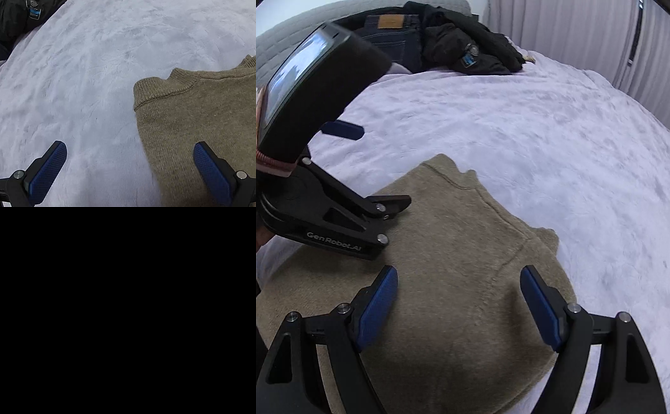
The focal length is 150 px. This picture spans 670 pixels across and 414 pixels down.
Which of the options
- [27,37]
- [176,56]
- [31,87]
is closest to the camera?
[176,56]

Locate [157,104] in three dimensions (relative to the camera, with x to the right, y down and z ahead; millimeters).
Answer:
(28, 1, 147)

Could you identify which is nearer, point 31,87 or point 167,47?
point 167,47

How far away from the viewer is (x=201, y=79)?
5.68 inches

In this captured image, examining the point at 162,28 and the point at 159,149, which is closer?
the point at 159,149

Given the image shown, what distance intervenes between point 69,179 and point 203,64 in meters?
0.227

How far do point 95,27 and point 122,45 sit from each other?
0.320 feet

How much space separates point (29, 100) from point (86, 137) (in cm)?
16.2

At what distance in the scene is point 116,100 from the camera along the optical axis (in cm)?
19.6

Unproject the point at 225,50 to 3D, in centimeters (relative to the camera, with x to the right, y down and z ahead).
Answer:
(14.2, -7.6, 17.9)

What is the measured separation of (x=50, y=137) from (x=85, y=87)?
94 mm

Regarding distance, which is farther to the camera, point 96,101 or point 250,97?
point 96,101

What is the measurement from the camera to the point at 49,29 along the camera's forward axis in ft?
1.247

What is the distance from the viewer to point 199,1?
0.242m

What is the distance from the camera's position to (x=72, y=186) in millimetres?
157

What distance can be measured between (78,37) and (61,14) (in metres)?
0.222

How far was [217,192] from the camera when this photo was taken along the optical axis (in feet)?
0.215

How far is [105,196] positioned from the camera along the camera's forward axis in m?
0.141

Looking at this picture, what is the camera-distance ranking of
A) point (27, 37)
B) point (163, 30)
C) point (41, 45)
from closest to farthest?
point (163, 30)
point (41, 45)
point (27, 37)

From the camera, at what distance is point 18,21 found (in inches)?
14.04

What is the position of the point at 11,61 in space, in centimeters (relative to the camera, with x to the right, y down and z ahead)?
(-37.4, -13.0, 37.2)

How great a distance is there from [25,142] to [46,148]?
56 mm

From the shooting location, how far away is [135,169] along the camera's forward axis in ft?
0.481
